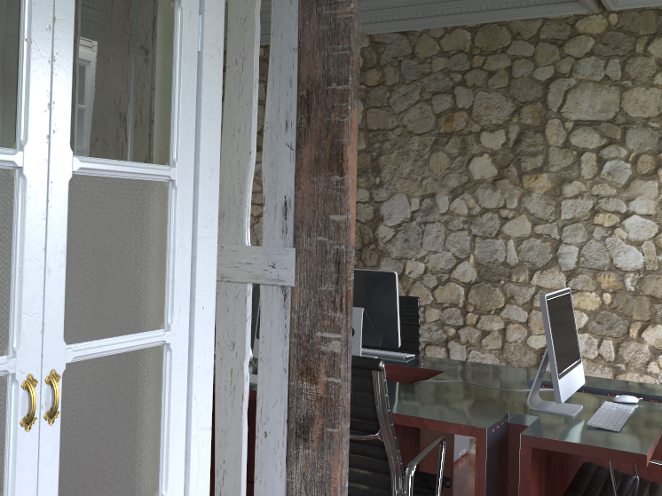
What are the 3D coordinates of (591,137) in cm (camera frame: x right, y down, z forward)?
(157, -67, 478)

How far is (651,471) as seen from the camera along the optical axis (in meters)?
3.49

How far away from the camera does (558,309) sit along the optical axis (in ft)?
10.7

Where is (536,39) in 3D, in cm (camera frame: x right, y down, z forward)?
(129, -131, 492)

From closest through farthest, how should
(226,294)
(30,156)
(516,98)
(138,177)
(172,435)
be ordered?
(30,156) < (138,177) < (172,435) < (226,294) < (516,98)

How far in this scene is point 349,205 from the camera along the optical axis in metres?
2.36

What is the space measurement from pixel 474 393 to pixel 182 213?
192 centimetres

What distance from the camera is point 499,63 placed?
16.5 ft

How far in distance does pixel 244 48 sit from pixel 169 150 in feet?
2.02

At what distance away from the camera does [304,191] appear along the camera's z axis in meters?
2.41

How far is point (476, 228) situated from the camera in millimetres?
5128

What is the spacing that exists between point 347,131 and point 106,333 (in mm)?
926

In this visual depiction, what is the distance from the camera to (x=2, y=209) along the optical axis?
5.23 ft

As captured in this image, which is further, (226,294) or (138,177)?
(226,294)

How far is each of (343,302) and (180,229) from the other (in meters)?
0.56

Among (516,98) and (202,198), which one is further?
(516,98)

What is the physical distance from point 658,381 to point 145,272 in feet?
11.9

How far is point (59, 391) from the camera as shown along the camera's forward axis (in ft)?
5.72

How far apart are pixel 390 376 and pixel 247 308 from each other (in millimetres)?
1812

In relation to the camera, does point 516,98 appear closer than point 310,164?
No

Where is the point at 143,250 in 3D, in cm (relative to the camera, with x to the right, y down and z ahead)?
(-48, 1, 199)

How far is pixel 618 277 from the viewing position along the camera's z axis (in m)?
4.74

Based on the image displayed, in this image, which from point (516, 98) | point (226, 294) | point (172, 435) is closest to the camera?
point (172, 435)
